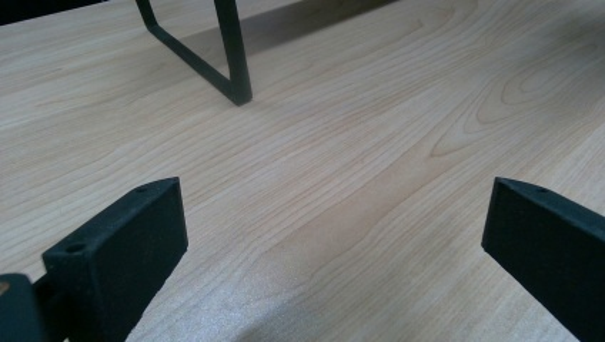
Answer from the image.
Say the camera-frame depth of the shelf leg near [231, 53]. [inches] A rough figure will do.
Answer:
9 inches.
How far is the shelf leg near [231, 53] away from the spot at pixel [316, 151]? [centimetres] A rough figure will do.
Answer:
10 centimetres.
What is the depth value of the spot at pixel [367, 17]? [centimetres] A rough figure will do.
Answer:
38 centimetres.
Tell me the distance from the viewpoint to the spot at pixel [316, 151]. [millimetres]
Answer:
215 millimetres.
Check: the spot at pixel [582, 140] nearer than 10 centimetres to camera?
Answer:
No.
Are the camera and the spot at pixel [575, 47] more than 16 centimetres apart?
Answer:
Yes.
